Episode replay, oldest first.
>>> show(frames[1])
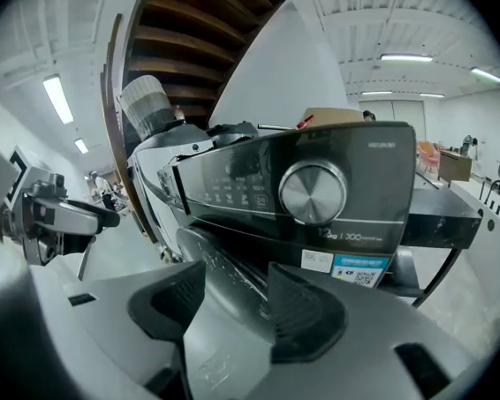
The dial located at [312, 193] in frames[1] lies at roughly 4.8 in from the camera.
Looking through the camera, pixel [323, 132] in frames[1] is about 4.3 in away.
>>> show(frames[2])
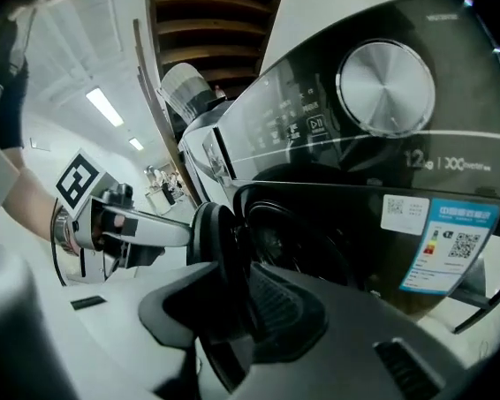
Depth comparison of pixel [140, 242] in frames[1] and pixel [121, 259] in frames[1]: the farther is pixel [140, 242] in frames[1].
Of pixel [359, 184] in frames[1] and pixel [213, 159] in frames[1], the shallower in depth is pixel [359, 184] in frames[1].
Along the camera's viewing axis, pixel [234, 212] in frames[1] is 8.2 in out.
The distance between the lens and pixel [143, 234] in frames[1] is 67.0 in.
